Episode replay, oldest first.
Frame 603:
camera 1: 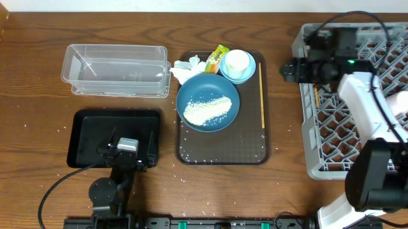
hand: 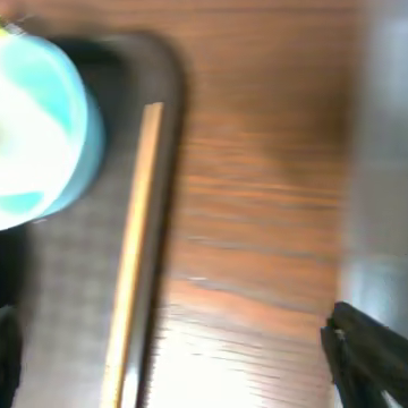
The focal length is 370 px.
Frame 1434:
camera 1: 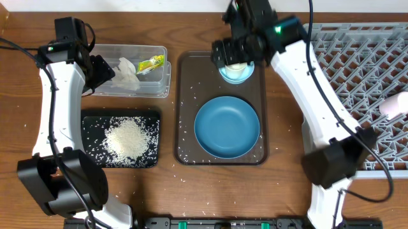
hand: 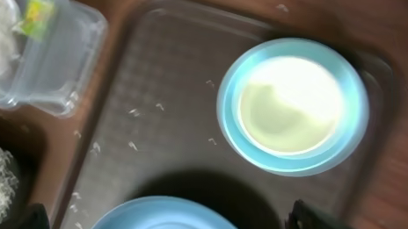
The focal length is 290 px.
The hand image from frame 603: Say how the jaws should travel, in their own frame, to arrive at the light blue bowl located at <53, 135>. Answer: left: 2.8 in / up: 0.6 in / forward: 6.0 in
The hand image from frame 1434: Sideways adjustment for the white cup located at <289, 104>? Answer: right: 5.0 in
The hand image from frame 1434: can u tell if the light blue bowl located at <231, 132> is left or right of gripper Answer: right
